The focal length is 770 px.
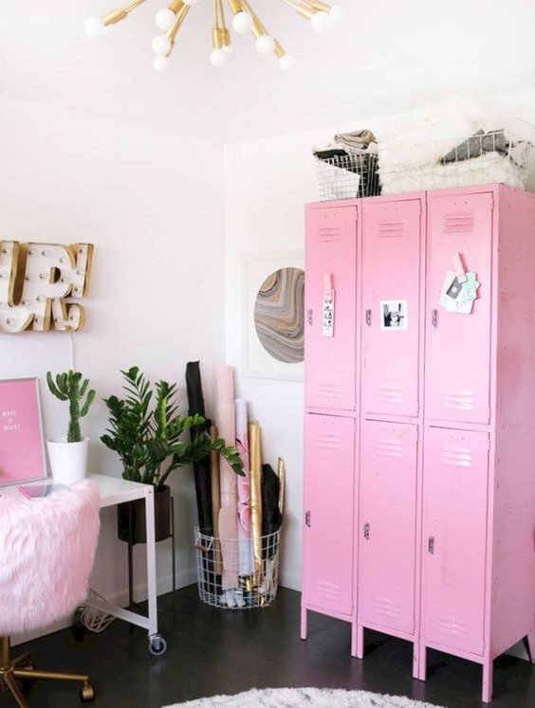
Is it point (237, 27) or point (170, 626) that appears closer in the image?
point (237, 27)

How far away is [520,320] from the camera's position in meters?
3.10

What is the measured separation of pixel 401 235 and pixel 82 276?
1474 millimetres

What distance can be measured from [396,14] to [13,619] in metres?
2.67

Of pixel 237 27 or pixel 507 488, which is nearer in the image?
pixel 237 27

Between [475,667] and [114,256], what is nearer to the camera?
[475,667]

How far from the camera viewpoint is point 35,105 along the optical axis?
3500 mm

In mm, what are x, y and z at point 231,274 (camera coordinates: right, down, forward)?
(-207, -464, 4477)

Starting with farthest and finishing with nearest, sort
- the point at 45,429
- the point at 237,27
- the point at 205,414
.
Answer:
1. the point at 205,414
2. the point at 45,429
3. the point at 237,27

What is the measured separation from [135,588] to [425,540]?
5.41ft

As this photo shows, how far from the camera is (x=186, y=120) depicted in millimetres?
4082

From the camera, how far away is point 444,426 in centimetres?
310

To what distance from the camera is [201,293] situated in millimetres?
4379

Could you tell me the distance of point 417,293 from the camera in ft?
10.3

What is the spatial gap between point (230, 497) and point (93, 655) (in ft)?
3.51

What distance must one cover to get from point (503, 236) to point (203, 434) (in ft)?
5.68

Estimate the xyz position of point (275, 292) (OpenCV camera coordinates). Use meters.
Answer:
(0.04, -0.34, 4.23)

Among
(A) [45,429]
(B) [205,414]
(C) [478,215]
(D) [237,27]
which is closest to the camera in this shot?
(D) [237,27]

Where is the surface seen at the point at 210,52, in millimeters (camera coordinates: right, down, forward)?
(-267, -1403, 3576)

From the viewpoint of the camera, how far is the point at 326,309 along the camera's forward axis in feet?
11.2

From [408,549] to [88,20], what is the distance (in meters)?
2.32

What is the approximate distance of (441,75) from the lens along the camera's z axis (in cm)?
337

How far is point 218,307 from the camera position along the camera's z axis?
14.7 ft
